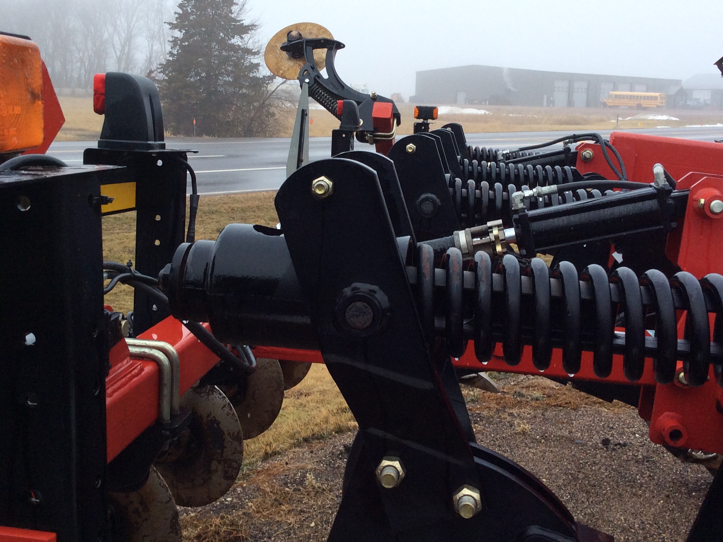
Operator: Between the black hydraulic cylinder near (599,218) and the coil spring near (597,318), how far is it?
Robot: 0.41 m.
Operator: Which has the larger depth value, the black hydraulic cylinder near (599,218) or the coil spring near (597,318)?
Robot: The black hydraulic cylinder.
